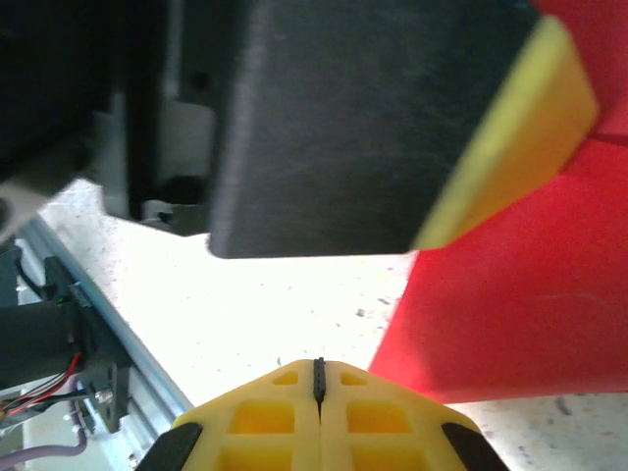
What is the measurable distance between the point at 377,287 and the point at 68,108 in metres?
0.089

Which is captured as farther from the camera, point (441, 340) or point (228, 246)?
point (441, 340)

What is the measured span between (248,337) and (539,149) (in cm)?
13.5

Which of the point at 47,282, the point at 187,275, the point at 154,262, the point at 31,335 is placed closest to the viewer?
the point at 187,275

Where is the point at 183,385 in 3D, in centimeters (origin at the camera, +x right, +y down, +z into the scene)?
(-7.3, 8.1, 21.3)

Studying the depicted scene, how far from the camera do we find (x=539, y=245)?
83mm

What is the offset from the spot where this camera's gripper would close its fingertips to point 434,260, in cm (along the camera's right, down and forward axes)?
(3.0, -2.9, 0.9)

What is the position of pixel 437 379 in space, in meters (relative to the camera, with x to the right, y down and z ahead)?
(0.033, 0.038, 0.104)

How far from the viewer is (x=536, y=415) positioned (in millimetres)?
88

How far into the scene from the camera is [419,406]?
0.068 metres

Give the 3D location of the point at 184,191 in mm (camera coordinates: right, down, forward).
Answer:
(-24, -9, 71)

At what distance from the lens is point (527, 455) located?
90 millimetres

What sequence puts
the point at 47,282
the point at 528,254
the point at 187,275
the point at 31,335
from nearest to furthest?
1. the point at 528,254
2. the point at 187,275
3. the point at 31,335
4. the point at 47,282

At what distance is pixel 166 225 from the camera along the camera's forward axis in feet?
0.229

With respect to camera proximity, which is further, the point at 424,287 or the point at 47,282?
the point at 47,282

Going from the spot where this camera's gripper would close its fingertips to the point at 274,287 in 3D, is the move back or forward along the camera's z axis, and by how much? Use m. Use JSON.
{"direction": "forward", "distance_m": 0.057}

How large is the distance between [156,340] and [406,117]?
0.746ft

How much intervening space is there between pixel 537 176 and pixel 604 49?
0.095 ft

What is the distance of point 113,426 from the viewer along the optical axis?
28.4 cm

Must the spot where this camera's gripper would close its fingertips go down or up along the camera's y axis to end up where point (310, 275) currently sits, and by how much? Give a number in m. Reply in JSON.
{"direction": "up", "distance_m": 0.022}

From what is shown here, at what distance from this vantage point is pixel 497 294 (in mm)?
91

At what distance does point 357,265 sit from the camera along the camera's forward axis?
12.0 centimetres

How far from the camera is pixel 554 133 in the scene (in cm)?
6.0

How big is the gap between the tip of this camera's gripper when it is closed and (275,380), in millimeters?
18

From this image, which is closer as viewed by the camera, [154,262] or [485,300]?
[485,300]

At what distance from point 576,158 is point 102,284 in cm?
31.4

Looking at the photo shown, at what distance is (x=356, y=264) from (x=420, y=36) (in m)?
0.083
